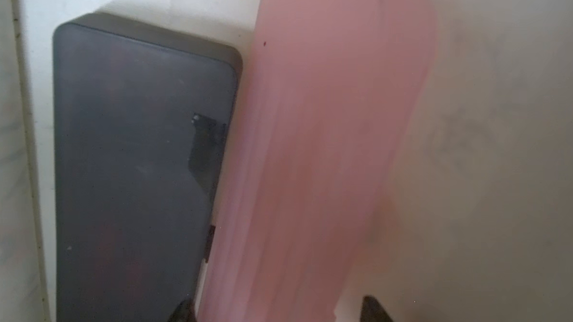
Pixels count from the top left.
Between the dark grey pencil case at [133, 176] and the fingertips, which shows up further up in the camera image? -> the dark grey pencil case at [133, 176]
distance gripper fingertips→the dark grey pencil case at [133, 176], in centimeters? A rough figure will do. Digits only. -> 7
